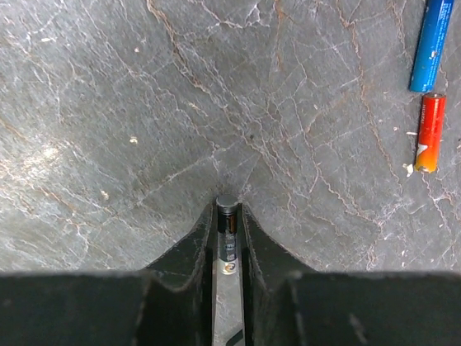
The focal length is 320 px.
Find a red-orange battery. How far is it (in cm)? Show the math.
Location: (433, 104)
Edge pixels: (426, 171), (435, 93)
Size in pixels = √((435 - 426)² + (171 - 93)²) = 79 px
Real size ≈ 4.3 cm
Distance from the camera = focal length × real size / size in pixels = 320 × 4.3 / 79 = 17.4 cm
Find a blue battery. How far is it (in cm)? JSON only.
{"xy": [439, 11], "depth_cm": 14.3}
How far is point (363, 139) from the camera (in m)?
0.17
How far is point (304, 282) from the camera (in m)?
0.04
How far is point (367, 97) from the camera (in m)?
0.16
